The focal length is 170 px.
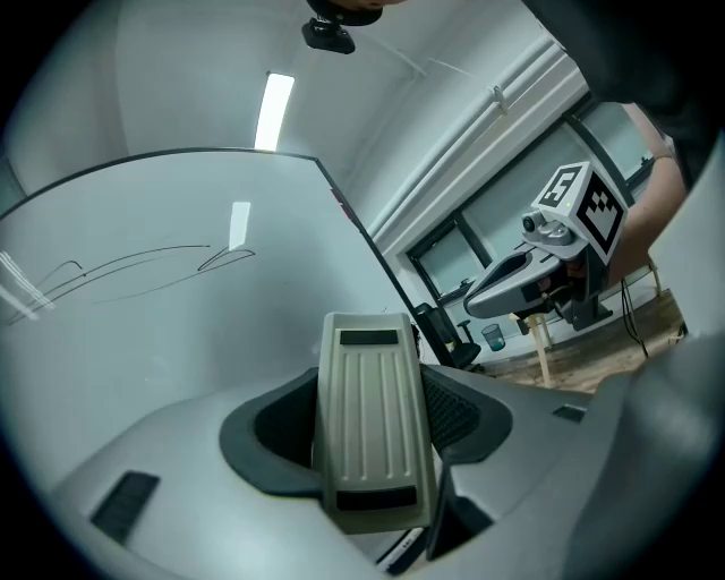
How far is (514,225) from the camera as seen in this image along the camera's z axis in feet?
4.999

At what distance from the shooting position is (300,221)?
13.09 inches

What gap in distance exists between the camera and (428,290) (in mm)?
2477

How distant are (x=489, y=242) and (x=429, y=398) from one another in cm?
235.7

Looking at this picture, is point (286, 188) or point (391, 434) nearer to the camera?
point (391, 434)

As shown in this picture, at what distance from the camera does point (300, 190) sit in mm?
387

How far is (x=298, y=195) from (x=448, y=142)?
5.035 ft

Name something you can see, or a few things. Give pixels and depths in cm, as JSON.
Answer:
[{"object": "eraser", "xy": [373, 425], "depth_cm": 6.8}]

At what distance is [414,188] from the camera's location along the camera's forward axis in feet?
5.246

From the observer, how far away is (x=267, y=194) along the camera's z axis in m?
0.322

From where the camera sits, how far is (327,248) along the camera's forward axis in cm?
33.5

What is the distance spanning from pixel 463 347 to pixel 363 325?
2.064 meters

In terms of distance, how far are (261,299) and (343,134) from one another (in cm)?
255.1

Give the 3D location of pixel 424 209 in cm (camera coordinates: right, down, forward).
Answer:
(71.0, -95.7, 190.1)

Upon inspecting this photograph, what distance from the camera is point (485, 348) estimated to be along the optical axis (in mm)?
1971

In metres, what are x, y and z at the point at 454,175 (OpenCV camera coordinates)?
(0.969, -1.229, 1.534)

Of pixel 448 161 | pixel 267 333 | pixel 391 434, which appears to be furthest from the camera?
pixel 448 161

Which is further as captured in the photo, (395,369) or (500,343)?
(500,343)
